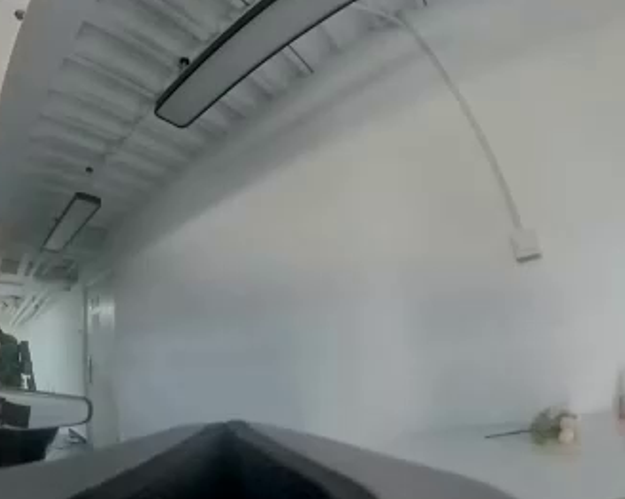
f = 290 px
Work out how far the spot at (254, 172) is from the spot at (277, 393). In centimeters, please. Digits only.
129
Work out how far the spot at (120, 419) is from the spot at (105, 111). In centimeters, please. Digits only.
271
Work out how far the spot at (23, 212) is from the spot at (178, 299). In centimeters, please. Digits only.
206
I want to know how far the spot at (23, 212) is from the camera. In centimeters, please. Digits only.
197
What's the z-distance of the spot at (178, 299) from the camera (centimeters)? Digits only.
190
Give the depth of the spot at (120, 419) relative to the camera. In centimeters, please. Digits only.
204
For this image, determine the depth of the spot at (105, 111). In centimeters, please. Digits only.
145
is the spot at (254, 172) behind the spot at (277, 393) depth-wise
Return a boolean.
true
